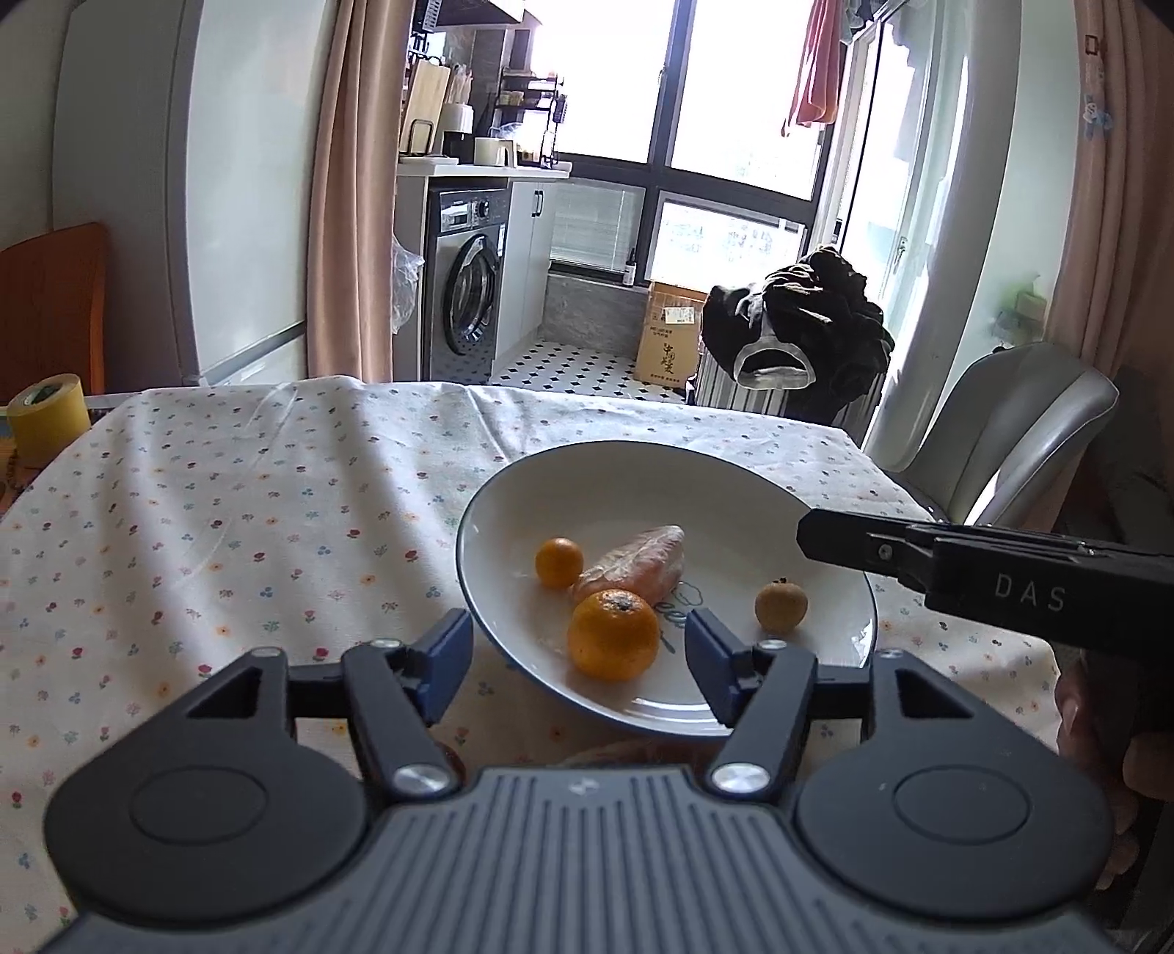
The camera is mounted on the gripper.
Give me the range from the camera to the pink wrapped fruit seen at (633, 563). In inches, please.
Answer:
10.2 in
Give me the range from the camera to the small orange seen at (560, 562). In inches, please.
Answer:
10.2 in
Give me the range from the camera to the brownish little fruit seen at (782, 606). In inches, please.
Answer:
9.8 in
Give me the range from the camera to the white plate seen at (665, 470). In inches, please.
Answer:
13.0 in
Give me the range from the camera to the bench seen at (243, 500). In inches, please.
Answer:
11.4 in
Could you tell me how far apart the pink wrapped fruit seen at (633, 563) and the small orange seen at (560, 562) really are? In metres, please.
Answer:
0.035 m
